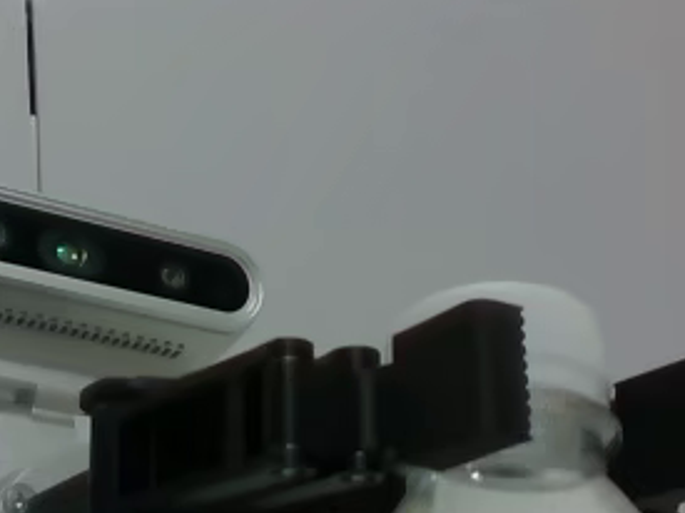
I need the actual distance from pixel (x=287, y=143) to pixel (x=486, y=237), not the on-screen one. [cm] Format: JSON Answer: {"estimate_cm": 12}
I'd like the distance from the camera to pixel (x=210, y=18). [cm] Format: JSON Answer: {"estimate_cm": 81}
Distance of pixel (x=519, y=105) from the lens? [cm] Format: JSON Answer: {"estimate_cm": 86}
Depth reading at pixel (x=427, y=287)? [cm] Format: JSON Answer: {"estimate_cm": 85}
distance from camera to pixel (x=486, y=237)? [cm] Format: JSON Answer: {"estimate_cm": 85}
Please tell me the depth of pixel (x=287, y=143) as seen from the camera. [cm] Format: JSON Answer: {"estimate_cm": 83}
Work out how far pixel (x=272, y=140) is from the camera's viewpoint. [cm] Format: JSON Answer: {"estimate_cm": 82}
What's the range from the camera to pixel (x=357, y=178)? [cm] Format: JSON Answer: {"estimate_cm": 84}
